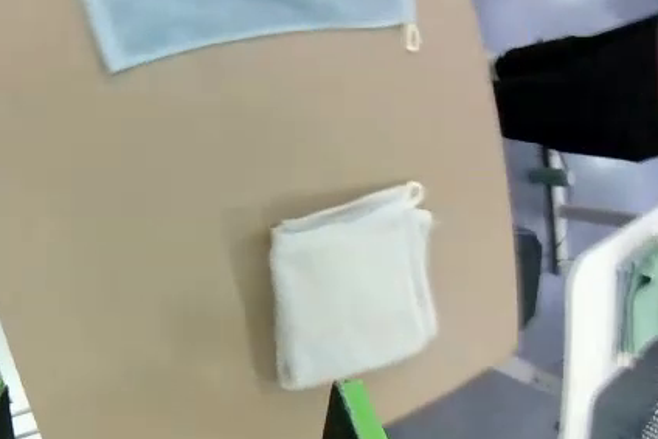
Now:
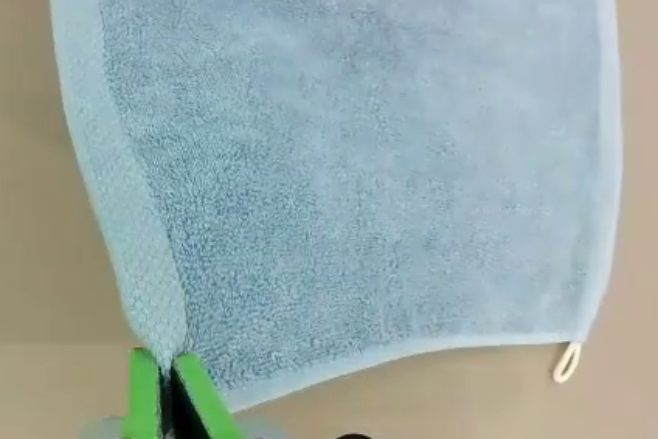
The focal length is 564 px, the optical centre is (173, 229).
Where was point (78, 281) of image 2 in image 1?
[56, 69]
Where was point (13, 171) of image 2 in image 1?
[6, 20]
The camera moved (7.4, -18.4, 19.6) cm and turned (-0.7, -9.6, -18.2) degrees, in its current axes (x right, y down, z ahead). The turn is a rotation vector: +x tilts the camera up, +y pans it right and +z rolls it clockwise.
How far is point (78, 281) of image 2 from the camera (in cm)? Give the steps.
In image 1: (56, 69)
Lens distortion: too large to triangulate
Depth ≈ 28.0 cm
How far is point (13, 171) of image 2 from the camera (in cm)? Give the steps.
In image 1: (6, 20)
Lens distortion: too large to triangulate
Depth ≈ 26.9 cm
